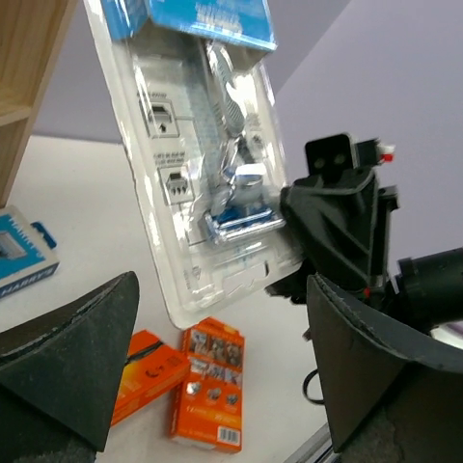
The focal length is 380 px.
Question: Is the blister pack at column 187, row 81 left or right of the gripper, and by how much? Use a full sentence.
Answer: The left/right gap between the gripper fingers and the blister pack at column 187, row 81 measures 1.8 cm to the left.

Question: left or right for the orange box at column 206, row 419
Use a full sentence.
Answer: To line up with the orange box at column 206, row 419, the gripper must shift left.

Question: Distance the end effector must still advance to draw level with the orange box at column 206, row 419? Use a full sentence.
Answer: Only counting the approach direction, the orange box at column 206, row 419 is forward of the fingertip plane by 4.8 cm.

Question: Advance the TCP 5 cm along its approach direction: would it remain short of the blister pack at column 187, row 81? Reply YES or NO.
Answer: YES

